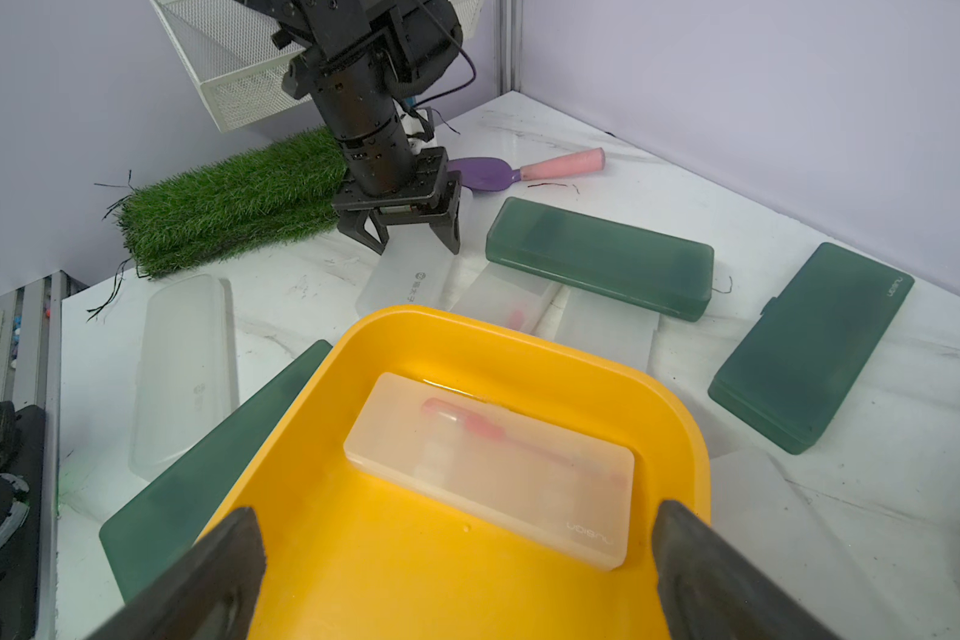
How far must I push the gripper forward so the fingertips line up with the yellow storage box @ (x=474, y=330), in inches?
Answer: 7.7 in
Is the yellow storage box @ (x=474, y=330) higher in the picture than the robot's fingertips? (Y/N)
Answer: Y
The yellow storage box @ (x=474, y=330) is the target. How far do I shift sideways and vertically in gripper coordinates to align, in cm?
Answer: right: 1.6 cm and down: 6.8 cm
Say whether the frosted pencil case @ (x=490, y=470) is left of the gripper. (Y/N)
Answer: N
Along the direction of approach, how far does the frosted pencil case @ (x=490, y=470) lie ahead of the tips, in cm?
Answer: 13.5 cm
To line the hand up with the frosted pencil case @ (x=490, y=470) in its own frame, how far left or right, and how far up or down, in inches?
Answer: right: 1.0 in and down: 5.3 in
